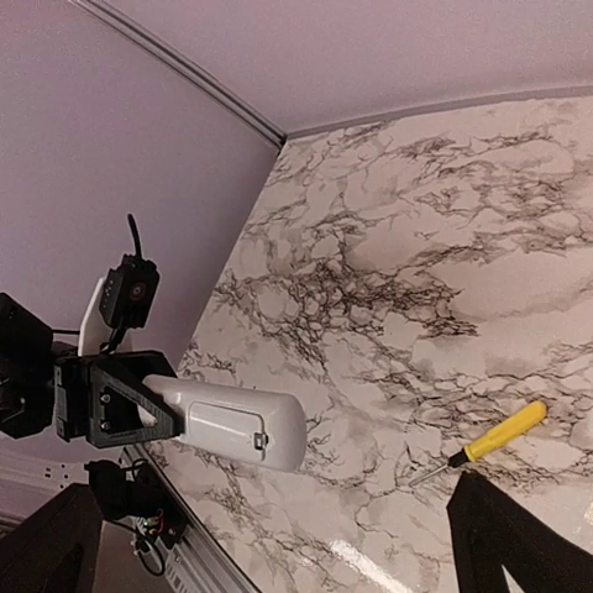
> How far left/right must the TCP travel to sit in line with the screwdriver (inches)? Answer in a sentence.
It's 8.6 inches right.
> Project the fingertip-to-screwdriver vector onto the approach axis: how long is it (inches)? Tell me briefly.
6.6 inches or so.
